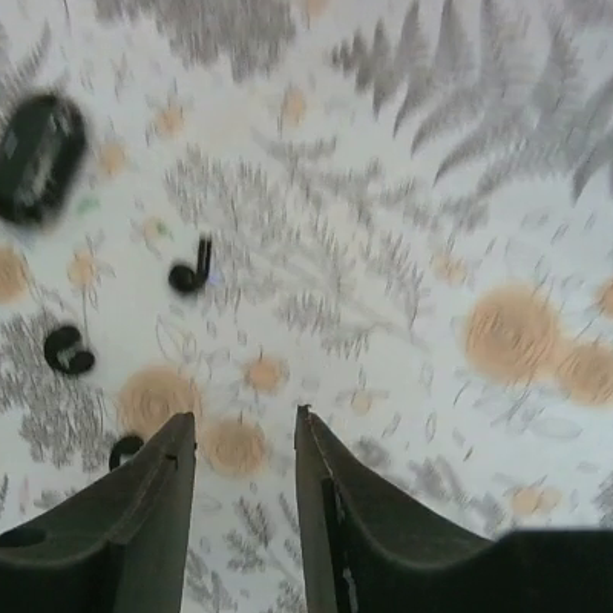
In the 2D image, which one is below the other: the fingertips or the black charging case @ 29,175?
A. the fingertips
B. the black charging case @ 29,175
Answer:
A
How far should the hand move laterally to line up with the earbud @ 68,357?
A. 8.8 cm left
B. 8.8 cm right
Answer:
A
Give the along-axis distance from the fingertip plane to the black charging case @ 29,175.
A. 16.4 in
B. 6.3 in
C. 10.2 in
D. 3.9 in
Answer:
B
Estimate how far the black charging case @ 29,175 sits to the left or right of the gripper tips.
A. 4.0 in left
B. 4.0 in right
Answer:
A
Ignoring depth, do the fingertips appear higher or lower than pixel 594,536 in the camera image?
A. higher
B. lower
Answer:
A
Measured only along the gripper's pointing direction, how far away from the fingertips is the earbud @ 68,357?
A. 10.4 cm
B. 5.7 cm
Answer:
A
